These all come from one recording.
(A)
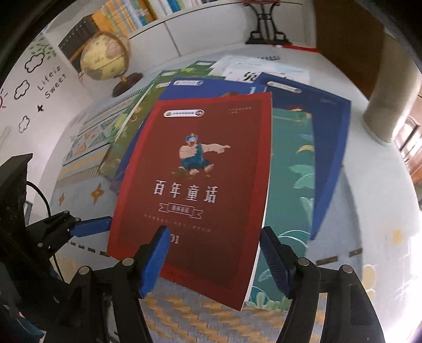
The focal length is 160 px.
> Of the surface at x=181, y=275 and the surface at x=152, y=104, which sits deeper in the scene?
The surface at x=152, y=104.
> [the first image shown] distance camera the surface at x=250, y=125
15.9 centimeters.
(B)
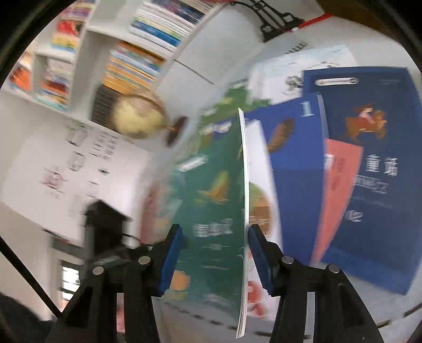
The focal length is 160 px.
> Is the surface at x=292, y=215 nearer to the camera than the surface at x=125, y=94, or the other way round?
The surface at x=292, y=215.
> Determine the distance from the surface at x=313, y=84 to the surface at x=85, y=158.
212.0 centimeters.
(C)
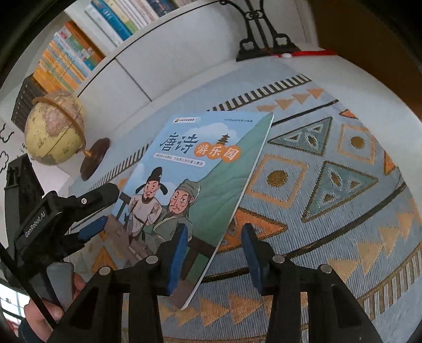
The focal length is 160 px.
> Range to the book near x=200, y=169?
16.8 centimeters.
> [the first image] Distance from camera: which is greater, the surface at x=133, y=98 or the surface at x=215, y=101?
The surface at x=133, y=98.
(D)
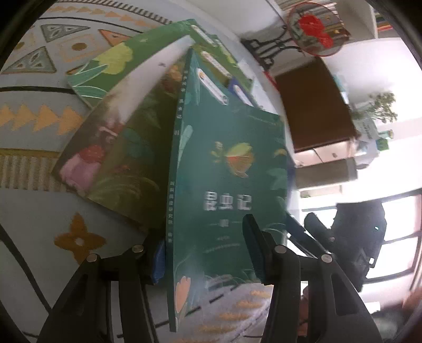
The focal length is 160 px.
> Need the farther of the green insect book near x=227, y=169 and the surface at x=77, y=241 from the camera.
The green insect book near x=227, y=169.
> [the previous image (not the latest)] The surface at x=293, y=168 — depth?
13.2 centimeters.
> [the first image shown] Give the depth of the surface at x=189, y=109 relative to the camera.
19.3 centimeters.
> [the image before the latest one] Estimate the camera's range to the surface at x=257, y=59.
26.5 centimeters.
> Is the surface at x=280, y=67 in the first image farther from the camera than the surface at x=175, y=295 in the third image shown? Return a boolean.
True
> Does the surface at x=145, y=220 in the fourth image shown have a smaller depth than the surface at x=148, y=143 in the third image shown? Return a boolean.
True
